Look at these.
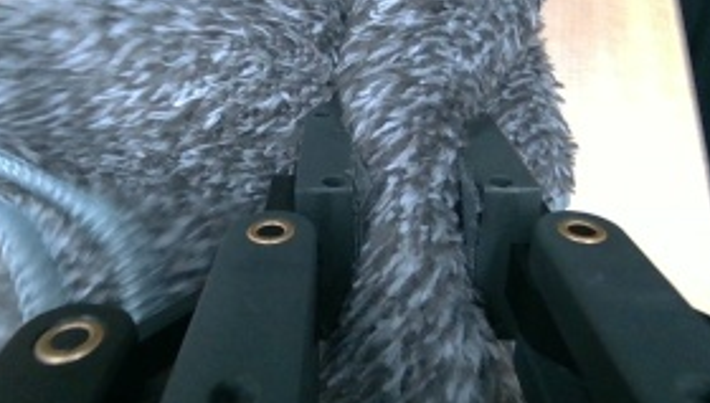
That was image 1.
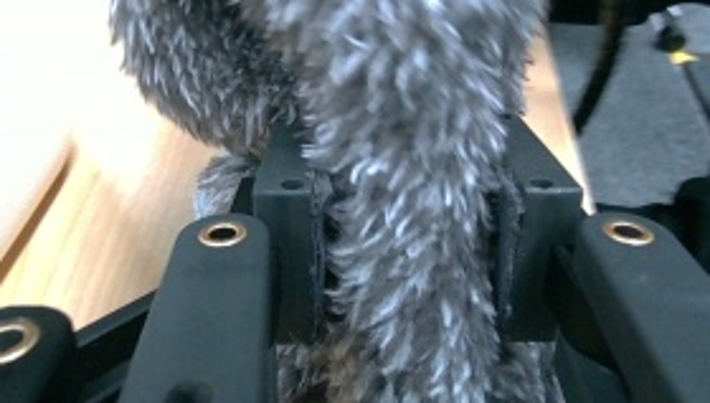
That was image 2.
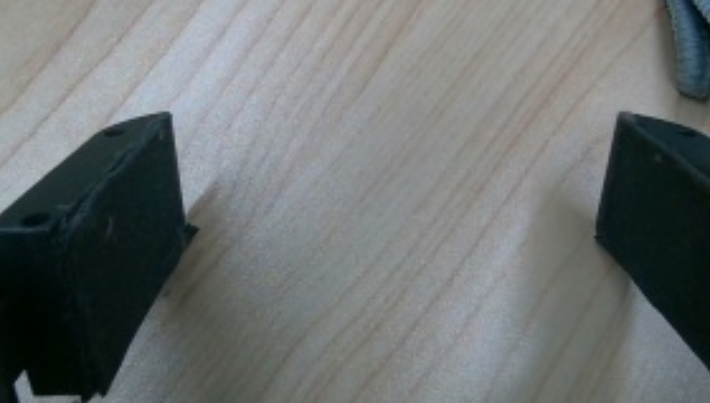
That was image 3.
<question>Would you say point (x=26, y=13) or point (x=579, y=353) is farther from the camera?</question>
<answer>Point (x=26, y=13)</answer>
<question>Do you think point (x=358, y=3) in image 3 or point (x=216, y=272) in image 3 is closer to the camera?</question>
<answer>Point (x=216, y=272) in image 3</answer>
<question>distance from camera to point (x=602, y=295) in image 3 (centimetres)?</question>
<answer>10.0 cm</answer>
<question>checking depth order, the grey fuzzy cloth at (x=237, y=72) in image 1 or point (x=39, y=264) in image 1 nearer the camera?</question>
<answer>Point (x=39, y=264) in image 1</answer>
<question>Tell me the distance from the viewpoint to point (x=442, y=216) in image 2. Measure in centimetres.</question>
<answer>8.2 cm</answer>
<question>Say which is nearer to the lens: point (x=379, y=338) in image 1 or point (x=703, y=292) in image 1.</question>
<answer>Point (x=379, y=338) in image 1</answer>
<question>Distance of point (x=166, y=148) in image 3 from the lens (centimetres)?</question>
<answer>8.6 cm</answer>
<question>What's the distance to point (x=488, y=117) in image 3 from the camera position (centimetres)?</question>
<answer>11.2 cm</answer>
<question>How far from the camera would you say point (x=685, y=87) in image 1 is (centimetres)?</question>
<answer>15.3 cm</answer>
